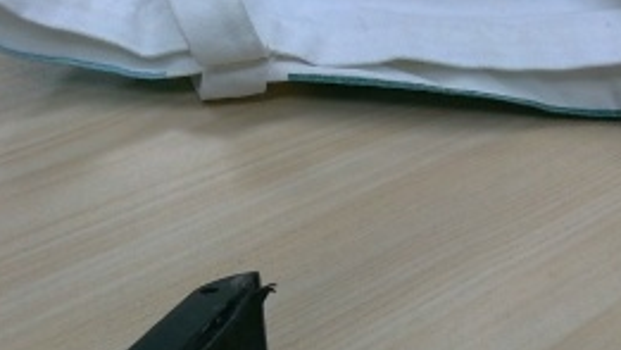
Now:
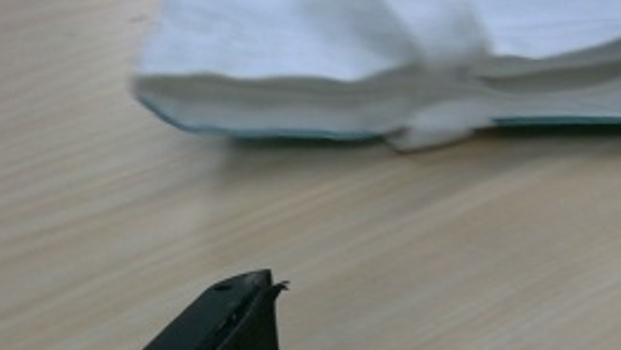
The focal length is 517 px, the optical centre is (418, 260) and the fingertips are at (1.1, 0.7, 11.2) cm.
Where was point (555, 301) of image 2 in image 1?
[457, 280]
